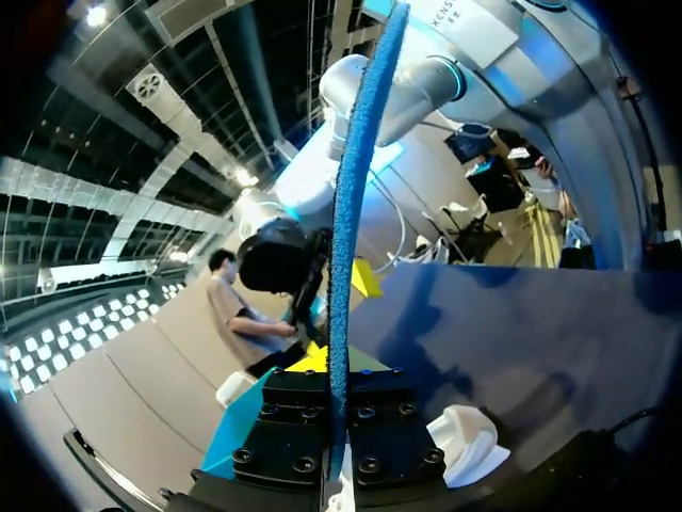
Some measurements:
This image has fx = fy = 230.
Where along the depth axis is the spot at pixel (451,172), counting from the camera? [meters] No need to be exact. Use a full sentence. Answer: The distance between the lens and the spot at pixel (451,172) is 2.2 m.
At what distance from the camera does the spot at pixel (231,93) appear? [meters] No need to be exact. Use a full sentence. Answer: From the lens, the spot at pixel (231,93) is about 3.4 m away.
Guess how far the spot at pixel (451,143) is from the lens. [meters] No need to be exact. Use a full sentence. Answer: The spot at pixel (451,143) lies at roughly 2.0 m from the camera.
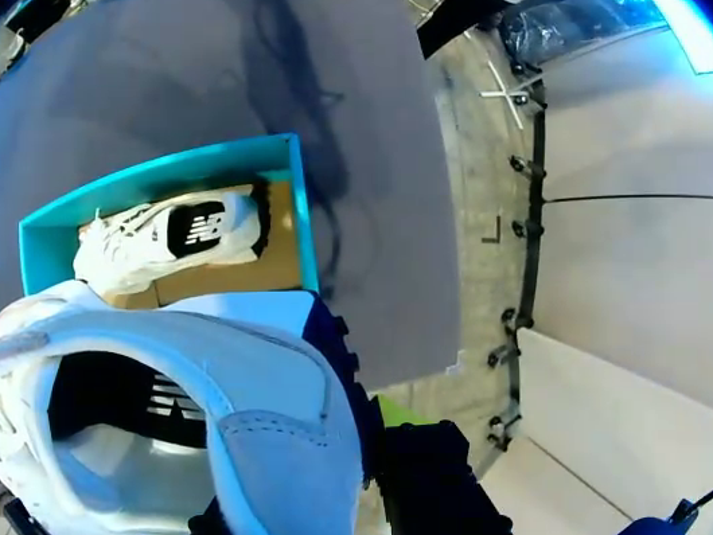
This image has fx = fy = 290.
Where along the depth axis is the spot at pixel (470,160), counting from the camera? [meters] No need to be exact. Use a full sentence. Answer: The distance between the lens and the spot at pixel (470,160) is 1.3 m.
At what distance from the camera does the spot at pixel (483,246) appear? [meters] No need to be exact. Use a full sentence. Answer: From the lens, the spot at pixel (483,246) is about 1.3 m away.
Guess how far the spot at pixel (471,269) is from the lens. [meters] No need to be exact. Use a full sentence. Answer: The spot at pixel (471,269) lies at roughly 1.3 m from the camera.
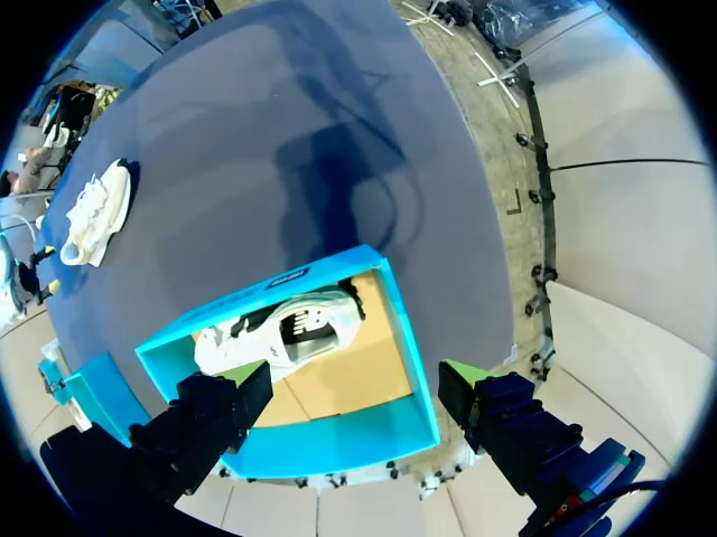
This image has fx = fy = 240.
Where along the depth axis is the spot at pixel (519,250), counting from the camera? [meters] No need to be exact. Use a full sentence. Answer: The distance between the lens and the spot at pixel (519,250) is 1.2 m.
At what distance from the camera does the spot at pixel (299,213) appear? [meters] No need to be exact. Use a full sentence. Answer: From the lens, the spot at pixel (299,213) is about 0.3 m away.
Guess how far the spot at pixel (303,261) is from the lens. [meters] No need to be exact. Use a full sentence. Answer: The spot at pixel (303,261) lies at roughly 0.3 m from the camera.
